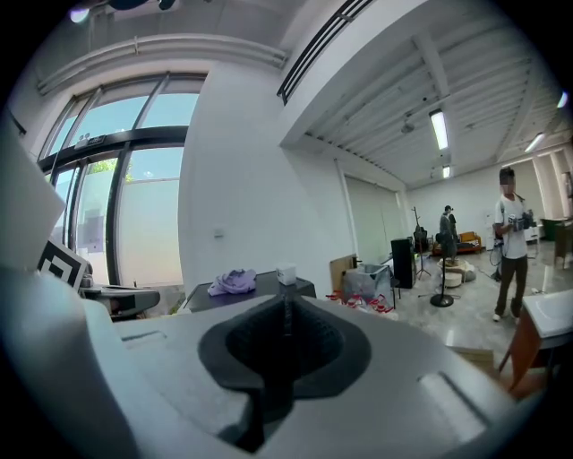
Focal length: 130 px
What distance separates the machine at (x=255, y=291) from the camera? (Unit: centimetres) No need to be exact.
59 centimetres or so.
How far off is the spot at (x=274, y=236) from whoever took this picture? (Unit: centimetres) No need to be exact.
About 146 centimetres from the camera.
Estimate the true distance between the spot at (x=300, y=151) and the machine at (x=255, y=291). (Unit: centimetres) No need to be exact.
About 192 centimetres apart.
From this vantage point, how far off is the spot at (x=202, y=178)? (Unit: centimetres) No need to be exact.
About 117 centimetres from the camera.
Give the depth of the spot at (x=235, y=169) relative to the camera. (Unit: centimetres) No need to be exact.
Depth: 134 centimetres.
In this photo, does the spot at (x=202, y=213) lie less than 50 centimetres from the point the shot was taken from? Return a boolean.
False
